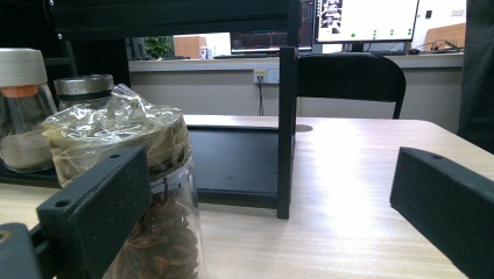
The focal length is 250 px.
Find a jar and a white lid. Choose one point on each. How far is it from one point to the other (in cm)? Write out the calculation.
Jar: pixel (28, 106), depth: about 30.2 cm
White lid: pixel (22, 71), depth: about 28.1 cm
Gap in the image plane: about 3.8 cm
Depth gap = 30.2 - 28.1 = 2.1 cm
Straight-line distance = sqrt(gap in the image plane^2 + depth gap^2) = sqrt(3.8^2 + 2.1^2) = 4.3 cm
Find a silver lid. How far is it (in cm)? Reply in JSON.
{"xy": [86, 84], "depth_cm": 26.3}
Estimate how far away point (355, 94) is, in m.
1.031
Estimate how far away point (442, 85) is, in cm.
148.9
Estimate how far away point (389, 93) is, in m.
0.969
